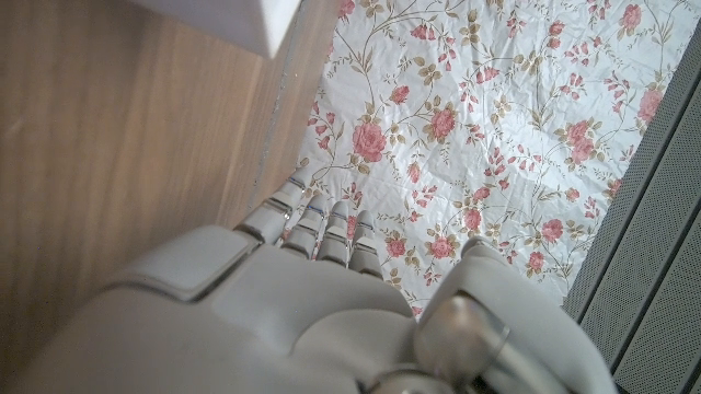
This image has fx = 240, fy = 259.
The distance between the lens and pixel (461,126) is 0.573 metres.
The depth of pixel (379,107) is 0.549 metres.
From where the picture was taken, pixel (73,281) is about 0.096 metres away.
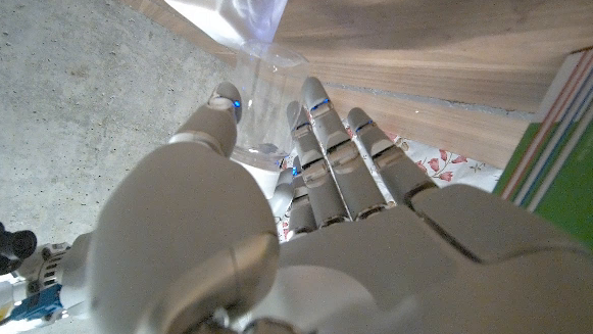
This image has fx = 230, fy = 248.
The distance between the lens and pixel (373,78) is 0.274 metres.
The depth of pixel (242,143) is 0.131 metres.
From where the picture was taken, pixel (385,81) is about 0.267 metres away.
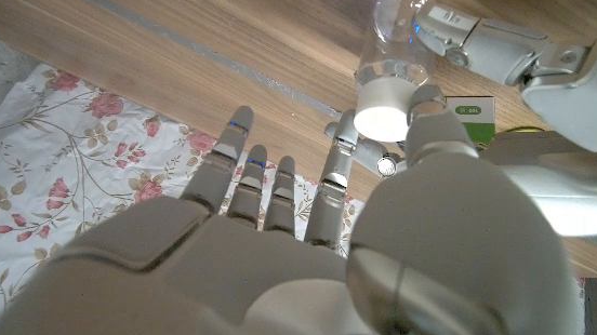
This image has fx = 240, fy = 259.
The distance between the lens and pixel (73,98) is 0.514 metres.
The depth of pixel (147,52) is 0.382 metres.
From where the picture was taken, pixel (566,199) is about 0.141 metres away.
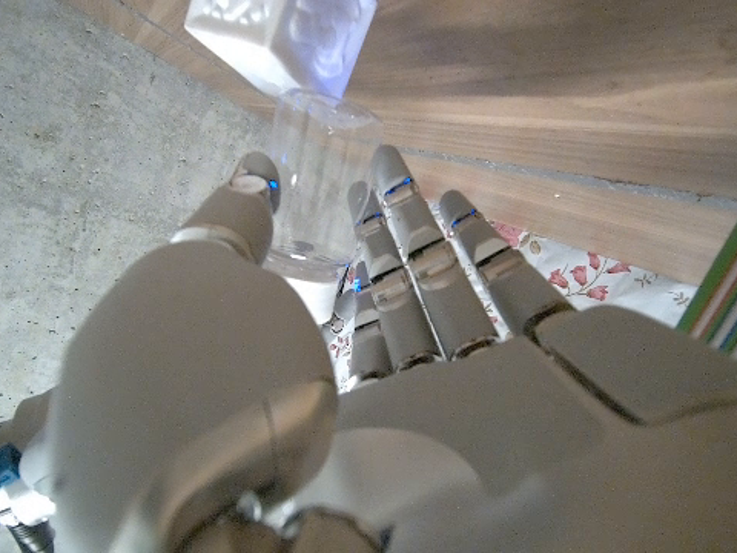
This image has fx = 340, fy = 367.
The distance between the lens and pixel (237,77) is 0.464 metres.
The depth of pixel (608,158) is 0.214 metres.
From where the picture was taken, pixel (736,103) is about 0.134 metres away.
